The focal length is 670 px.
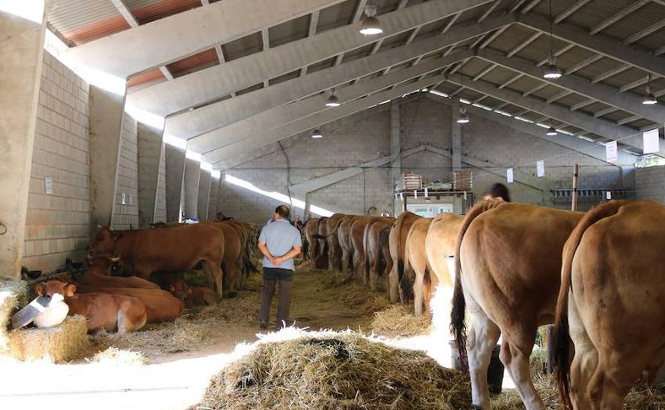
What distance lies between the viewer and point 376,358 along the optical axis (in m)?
5.69

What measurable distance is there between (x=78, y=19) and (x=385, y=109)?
25.7 metres

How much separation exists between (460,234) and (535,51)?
21.2 metres

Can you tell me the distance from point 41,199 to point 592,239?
28.0 feet

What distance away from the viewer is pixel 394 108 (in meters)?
35.0

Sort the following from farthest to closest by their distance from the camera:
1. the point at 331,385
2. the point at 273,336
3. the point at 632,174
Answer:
the point at 632,174 → the point at 273,336 → the point at 331,385

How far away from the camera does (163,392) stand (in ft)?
20.4

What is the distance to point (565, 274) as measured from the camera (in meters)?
3.96

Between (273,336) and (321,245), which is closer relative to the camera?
(273,336)

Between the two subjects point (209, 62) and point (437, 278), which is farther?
point (209, 62)

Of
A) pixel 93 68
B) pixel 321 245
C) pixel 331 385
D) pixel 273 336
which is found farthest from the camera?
pixel 321 245

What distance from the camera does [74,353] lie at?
7873 millimetres

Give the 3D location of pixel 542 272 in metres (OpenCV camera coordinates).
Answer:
(1.58, 0.51, 5.05)

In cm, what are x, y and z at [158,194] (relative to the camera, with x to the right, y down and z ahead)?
(-520, -31, 1971)

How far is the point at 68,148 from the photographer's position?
11.4m

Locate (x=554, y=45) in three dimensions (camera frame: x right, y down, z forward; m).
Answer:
(7.65, -5.48, 23.24)

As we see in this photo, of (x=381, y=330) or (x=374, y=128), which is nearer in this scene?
(x=381, y=330)

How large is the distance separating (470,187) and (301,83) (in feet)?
27.4

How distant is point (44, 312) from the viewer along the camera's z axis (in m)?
7.70

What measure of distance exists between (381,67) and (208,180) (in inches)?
433

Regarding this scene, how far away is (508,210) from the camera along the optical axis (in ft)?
17.7

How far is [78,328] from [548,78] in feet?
69.4

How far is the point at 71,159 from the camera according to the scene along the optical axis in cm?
1154
